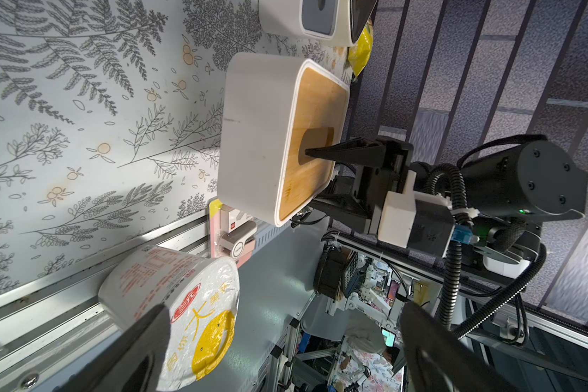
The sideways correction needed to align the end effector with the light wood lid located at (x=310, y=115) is 2.4 centimeters right.
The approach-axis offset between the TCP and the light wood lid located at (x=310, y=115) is 14.3 centimeters.
